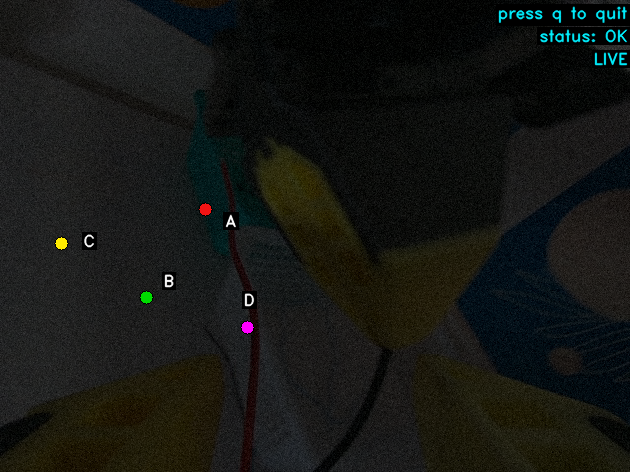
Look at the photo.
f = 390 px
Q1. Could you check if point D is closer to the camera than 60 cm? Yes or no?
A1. yes

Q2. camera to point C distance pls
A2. 38.2 cm

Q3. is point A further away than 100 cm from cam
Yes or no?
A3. no

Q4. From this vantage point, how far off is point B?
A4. 40.6 cm

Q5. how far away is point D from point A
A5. 22.9 cm

